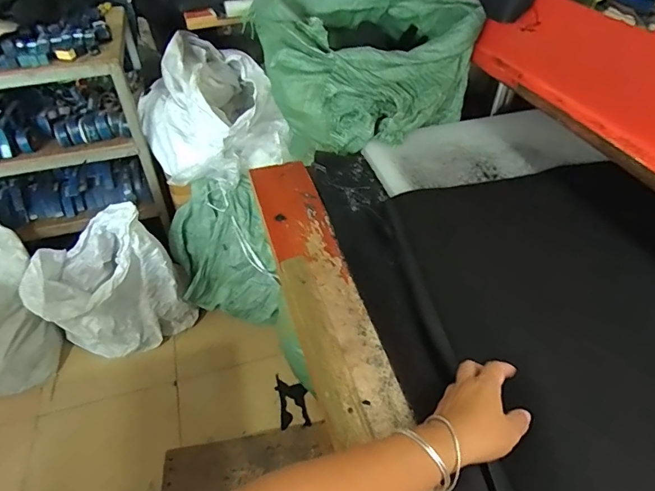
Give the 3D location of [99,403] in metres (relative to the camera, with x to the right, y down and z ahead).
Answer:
(-0.838, 0.580, 1.584)

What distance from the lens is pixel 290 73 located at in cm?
94.0

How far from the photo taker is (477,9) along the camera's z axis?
85.6 centimetres

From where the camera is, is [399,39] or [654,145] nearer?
[654,145]

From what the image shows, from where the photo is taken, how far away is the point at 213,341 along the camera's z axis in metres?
1.703

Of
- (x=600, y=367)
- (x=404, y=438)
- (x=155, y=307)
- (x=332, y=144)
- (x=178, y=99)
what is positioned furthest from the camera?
(x=155, y=307)

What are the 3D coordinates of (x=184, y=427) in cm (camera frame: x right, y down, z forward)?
(-51.3, 65.3, 155.3)

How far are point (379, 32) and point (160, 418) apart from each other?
144.4 cm

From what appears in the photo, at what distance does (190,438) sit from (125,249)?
699 mm

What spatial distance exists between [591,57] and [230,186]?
1146mm

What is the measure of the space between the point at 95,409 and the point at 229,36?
4.994 feet

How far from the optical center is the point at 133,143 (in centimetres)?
154.7

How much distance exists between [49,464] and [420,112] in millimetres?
1586

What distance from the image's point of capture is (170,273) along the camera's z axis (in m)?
1.603

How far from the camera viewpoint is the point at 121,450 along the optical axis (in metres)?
1.499

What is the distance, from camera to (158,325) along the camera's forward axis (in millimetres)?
1737

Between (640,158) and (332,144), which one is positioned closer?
(640,158)

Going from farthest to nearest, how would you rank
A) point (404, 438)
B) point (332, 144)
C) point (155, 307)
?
point (155, 307)
point (332, 144)
point (404, 438)

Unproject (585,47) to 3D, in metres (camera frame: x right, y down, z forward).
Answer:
(0.400, -0.307, 0.694)

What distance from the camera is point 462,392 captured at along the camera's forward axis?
45.6cm

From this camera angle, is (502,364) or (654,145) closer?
(502,364)

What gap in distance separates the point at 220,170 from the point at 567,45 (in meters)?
1.116

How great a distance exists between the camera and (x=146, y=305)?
1.666m
